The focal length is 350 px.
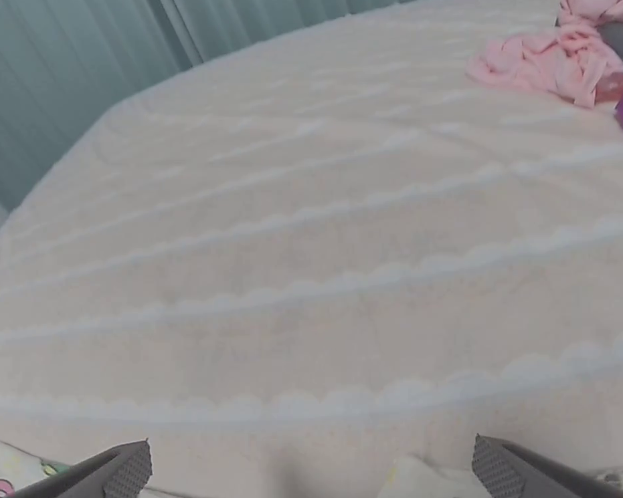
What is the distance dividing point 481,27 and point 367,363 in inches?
25.28

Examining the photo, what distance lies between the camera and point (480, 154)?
0.261 m

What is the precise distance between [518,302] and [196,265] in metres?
0.225

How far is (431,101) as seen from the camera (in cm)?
35.4

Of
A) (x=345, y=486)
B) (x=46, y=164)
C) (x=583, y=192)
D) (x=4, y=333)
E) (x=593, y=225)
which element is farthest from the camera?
(x=46, y=164)

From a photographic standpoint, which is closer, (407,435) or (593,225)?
(407,435)

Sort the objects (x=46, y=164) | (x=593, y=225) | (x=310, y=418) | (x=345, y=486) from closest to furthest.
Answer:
1. (x=345, y=486)
2. (x=310, y=418)
3. (x=593, y=225)
4. (x=46, y=164)

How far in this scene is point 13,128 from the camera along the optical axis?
4.805ft

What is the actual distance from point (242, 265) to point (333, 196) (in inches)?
3.59

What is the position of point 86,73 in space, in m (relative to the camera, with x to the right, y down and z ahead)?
(-1.017, -0.822, 1.324)

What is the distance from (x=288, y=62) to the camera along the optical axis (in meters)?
0.665

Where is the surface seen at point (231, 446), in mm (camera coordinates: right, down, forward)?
(-39, 97, 152)

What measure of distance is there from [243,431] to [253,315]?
0.074m

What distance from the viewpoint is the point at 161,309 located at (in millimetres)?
241

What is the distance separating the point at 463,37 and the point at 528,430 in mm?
597

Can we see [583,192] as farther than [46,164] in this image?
No

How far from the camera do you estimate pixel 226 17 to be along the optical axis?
119.7cm

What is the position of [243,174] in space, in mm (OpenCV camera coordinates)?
(-70, -77, 352)

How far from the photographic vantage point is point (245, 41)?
126.8 cm

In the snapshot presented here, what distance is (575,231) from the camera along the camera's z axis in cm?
18.3

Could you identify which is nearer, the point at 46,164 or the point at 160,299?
the point at 160,299

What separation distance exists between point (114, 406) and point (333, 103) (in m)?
0.395

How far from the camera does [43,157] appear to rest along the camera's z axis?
5.295ft
